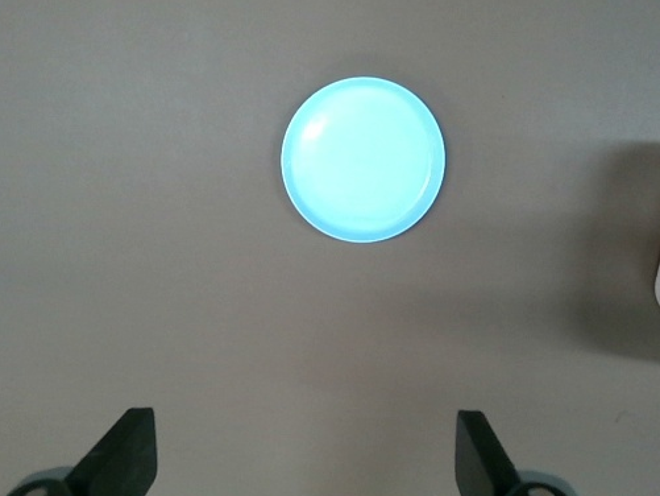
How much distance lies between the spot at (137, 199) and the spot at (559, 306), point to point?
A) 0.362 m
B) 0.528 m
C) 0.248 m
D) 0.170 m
B) 0.528 m
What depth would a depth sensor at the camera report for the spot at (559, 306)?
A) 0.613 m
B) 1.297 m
A) 0.613 m
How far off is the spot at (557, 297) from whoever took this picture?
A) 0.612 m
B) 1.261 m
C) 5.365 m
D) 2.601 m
A) 0.612 m
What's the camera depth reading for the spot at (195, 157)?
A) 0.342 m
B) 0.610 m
B) 0.610 m
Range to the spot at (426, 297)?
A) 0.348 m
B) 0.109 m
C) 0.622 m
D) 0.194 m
C) 0.622 m
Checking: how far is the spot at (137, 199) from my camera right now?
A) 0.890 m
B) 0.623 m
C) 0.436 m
B) 0.623 m
